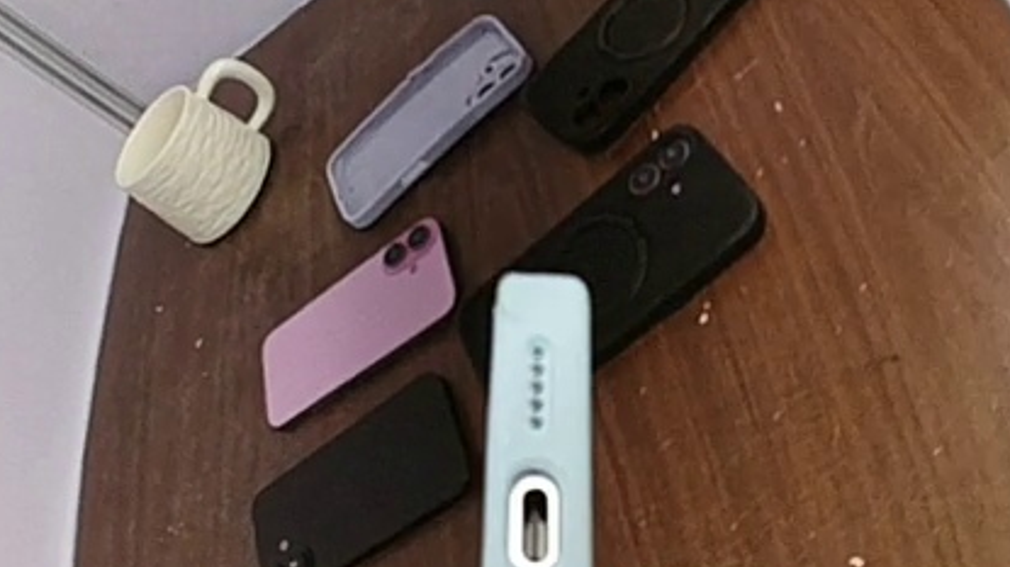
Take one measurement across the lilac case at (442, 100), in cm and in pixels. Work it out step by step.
True size ≈ 15.5 cm
Opposite edges: (335, 200), (513, 35)
Apparent size = √((513 − 335)² + (200 − 35)²) = 243 px
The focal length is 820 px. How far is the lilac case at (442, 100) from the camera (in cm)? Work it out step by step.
Depth = focal length × true size ÷ apparent size = 820 × 15.5 ÷ 243 = 52.3 cm
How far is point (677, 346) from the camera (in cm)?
34.1
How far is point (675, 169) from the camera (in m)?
0.366
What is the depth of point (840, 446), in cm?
28.2
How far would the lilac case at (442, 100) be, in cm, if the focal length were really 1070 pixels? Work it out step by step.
Depth = focal length × true size ÷ apparent size = 1070 × 15.5 ÷ 243 = 68.3 cm
